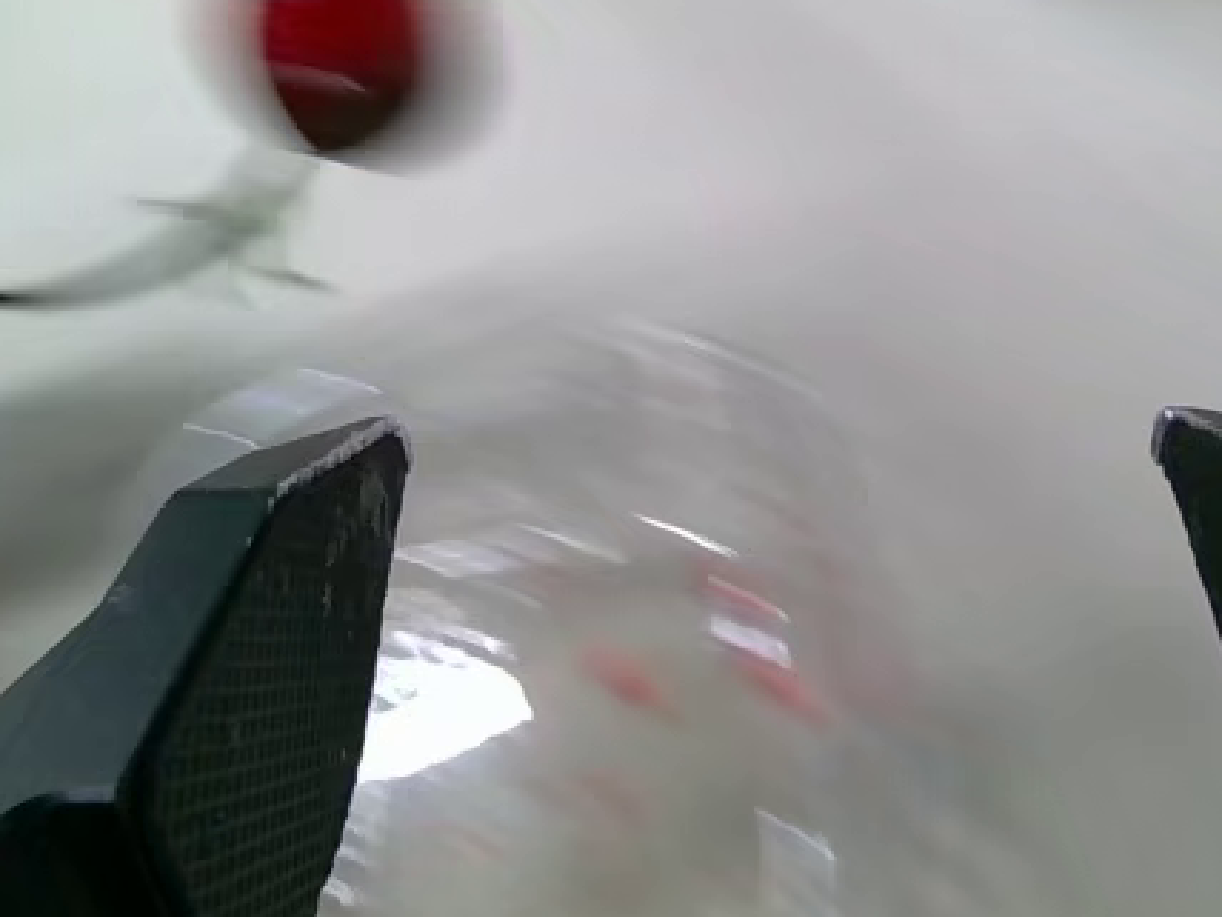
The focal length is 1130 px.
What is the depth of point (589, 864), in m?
0.262
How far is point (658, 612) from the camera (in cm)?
30.4
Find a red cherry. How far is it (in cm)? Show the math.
Position in the image: (346, 7)
Edge pixels: (265, 70), (425, 25)
Size in pixels = √((425 − 265)² + (70 − 25)²) = 166 px
Actual size ≈ 2.2 cm
Distance = focal length × actual size / size in pixels = 1130 × 2.2 / 166 = 15.0 cm
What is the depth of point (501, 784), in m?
0.277
